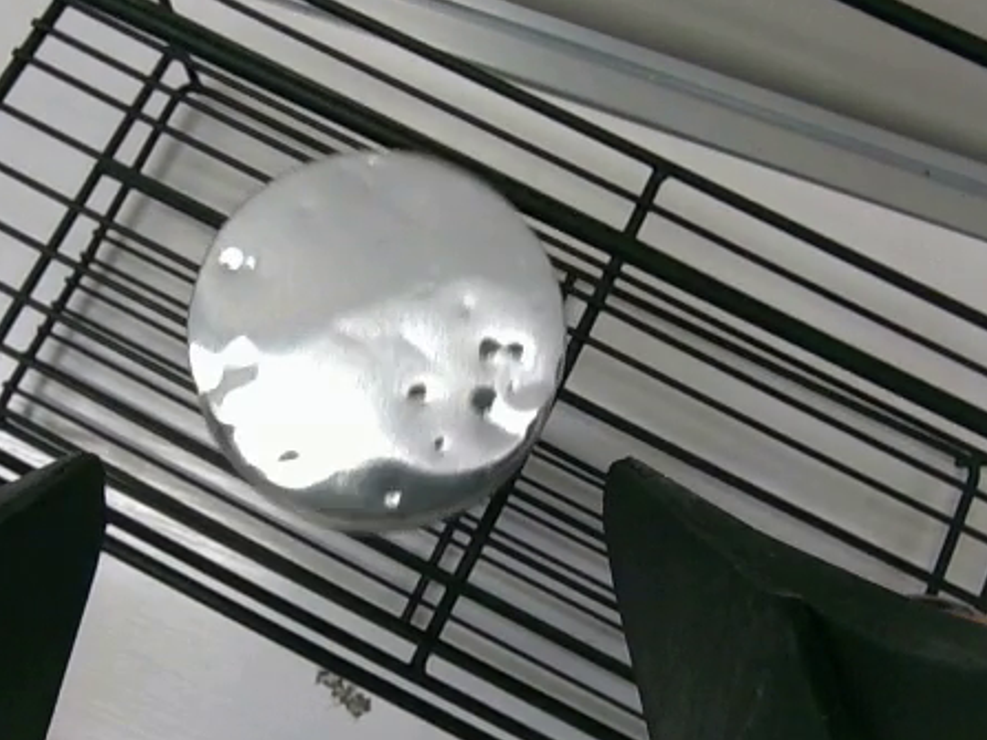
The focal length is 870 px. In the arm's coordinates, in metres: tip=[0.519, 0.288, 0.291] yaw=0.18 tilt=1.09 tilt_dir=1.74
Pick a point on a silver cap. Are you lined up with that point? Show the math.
Silver cap: pixel (376, 339)
Going straight down, the gripper lands at: (349, 476)
Offset right in the picture ≈ 0.005 m
Offset up in the picture ≈ 0.017 m
Picture right, in the arm's axes = (cos(yaw), sin(yaw)) = (cos(0.18), sin(0.18)) = (0.984, 0.179)
Picture up, in the arm's axes = (-sin(yaw), cos(yaw)) = (-0.179, 0.984)
Move = offset right × picture right + offset up × picture up = 0.005 × (0.984, 0.179) + 0.017 × (-0.179, 0.984) = (0.002, 0.018) m
Target = tip + move = (0.519, 0.288) + (0.002, 0.018) = (0.521, 0.306) m
Distance to move = √(0.002² + 0.018²) = 0.018 m
Lined up (within 0.02 m)? 0.018 < 0.02, so yes
